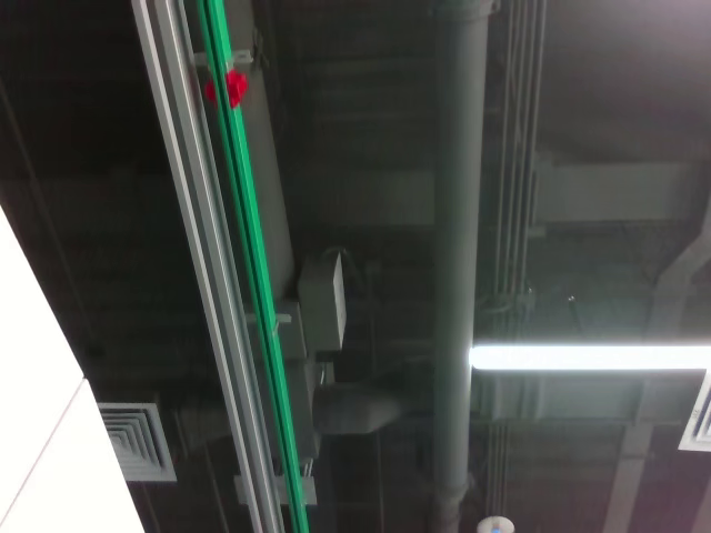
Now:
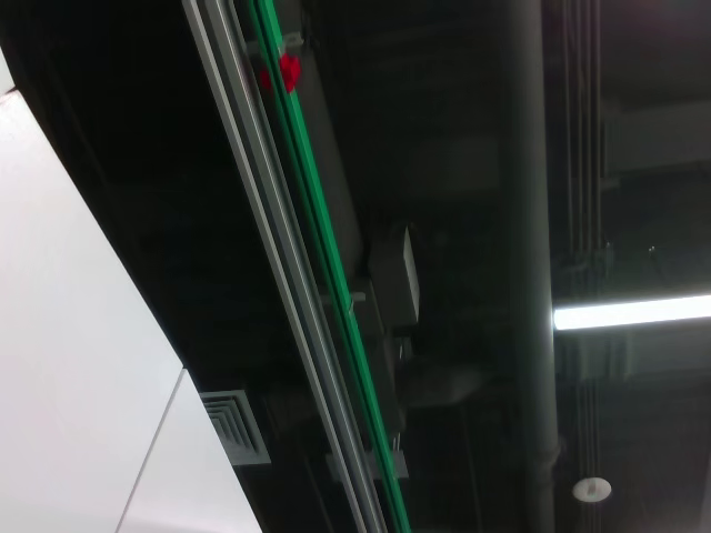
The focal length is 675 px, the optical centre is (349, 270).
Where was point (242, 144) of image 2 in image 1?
[180, 154]
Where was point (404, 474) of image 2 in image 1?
[313, 501]
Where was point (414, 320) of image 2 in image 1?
[338, 346]
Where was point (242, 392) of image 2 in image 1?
[154, 405]
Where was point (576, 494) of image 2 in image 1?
[479, 531]
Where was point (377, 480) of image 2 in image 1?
[284, 505]
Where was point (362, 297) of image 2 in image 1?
[288, 318]
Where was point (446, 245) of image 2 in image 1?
[376, 276]
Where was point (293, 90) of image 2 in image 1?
[238, 107]
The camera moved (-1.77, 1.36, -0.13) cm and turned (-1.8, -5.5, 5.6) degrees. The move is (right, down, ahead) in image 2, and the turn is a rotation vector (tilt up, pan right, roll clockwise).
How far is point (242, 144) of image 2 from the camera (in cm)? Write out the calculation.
Match in image 1: (180, 154)
Lens distortion: small
Without the rotation = (180, 154) rotated by (1.8, 5.5, -5.6) degrees = (235, 148)
Shift in x = 235 − 242 = -7 px, too small to triangulate
Estimated depth ≈ 203.6 cm
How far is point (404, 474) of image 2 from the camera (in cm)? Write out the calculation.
Match in image 1: (313, 501)
Lens distortion: small
Without the rotation = (313, 501) rotated by (1.8, 5.5, -5.6) degrees = (399, 477)
Shift in x = 399 − 404 = -5 px, too small to triangulate
Estimated depth ≈ 309.9 cm
